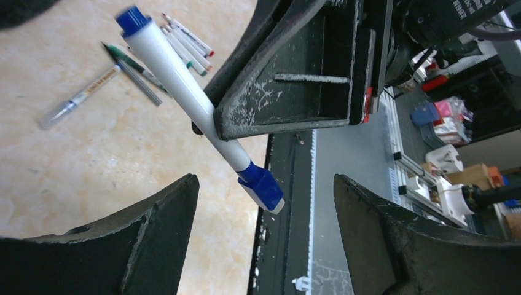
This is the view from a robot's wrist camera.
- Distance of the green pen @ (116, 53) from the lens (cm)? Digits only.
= 39.4
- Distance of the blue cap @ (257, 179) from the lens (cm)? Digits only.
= 12.2
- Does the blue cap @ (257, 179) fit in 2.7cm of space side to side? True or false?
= true
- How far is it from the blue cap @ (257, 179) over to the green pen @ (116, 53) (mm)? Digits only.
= 382
